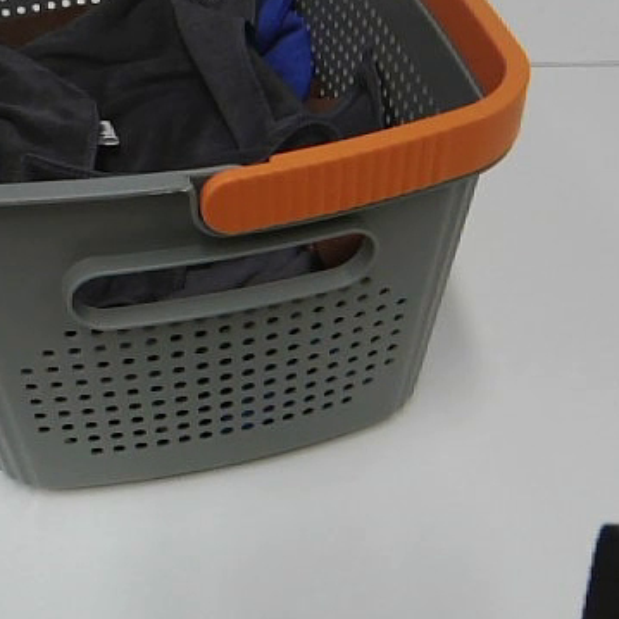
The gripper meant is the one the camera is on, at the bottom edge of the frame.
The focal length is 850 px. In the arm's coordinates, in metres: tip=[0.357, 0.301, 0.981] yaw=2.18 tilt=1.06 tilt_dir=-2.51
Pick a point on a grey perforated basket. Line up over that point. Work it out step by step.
Grey perforated basket: pixel (221, 378)
Spot straight below the gripper: below the picture
Error right in the picture ≈ -0.016 m
Error up in the picture ≈ 0.181 m
Picture right, in the arm's axes = (cos(yaw), sin(yaw)) = (cos(2.18), sin(2.18)) = (-0.572, 0.820)
Picture up, in the arm's axes = (-sin(yaw), cos(yaw)) = (-0.820, -0.572)
Move = error right × picture right + error up × picture up = -0.016 × (-0.572, 0.820) + 0.181 × (-0.820, -0.572) = (-0.139, -0.117) m
Goal = tip + move = (0.357, 0.301) + (-0.139, -0.117) = (0.218, 0.184) m
Distance to move = √((-0.139)² + (-0.117)²) = 0.182 m
Lined up before moving (within 0.02 m)? 0.182 ≥ 0.02, so no
